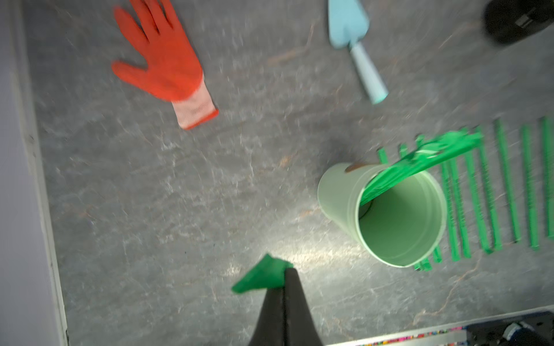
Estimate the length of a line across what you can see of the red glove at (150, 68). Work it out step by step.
Real size ~ 12.7 cm
Edge pixels: (125, 81), (192, 48)
Size in the image = sqrt((192 - 125)**2 + (81 - 48)**2) = 75 px
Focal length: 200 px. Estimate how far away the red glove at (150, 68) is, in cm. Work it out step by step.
Distance = focal length * real size / size in the image = 200 * 12.7 / 75 = 33.9 cm
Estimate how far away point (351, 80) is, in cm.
36.2
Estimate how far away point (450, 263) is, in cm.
38.8
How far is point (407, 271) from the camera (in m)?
0.383
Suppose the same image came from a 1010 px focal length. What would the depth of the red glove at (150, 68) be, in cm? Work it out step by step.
Distance = focal length * real size / size in the image = 1010 * 12.7 / 75 = 171.0 cm
